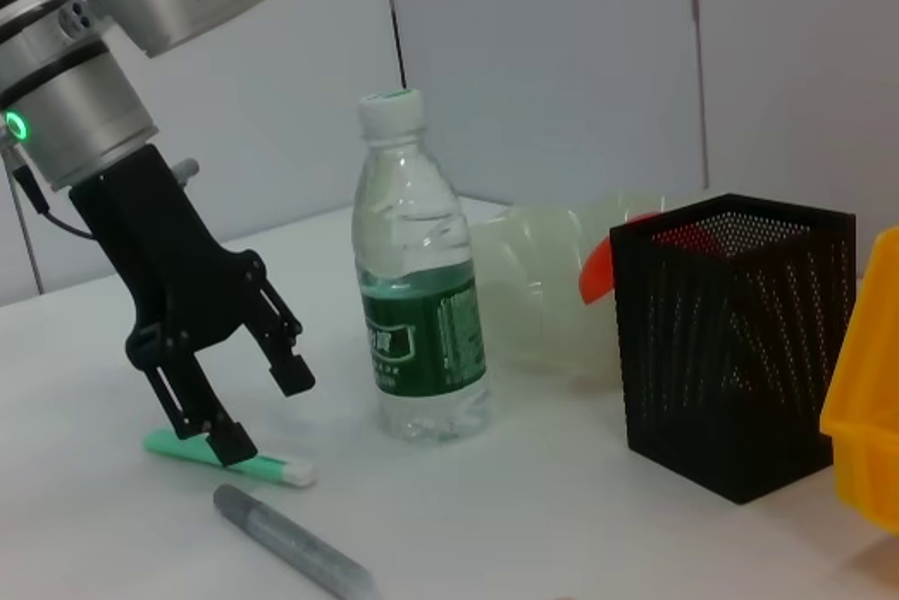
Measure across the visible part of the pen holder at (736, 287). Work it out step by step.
Actual size: about 14.0 cm
Opposite edges: (733, 195), (733, 500)
Size in pixels = 500 - 195 = 305 px
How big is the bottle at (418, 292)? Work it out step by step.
Actual size: about 18.1 cm
Opposite edges: (392, 93), (438, 440)
Size in pixels = sqrt((438 - 392)^2 + (440 - 93)^2) = 350 px
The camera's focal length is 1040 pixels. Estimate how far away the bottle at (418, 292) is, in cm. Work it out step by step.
Distance = focal length * actual size / size in pixels = 1040 * 18.1 / 350 = 53.8 cm
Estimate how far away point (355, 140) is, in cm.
106.7
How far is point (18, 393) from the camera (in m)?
0.72
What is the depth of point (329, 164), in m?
1.06
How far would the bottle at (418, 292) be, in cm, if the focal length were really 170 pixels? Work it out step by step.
Distance = focal length * actual size / size in pixels = 170 * 18.1 / 350 = 8.8 cm
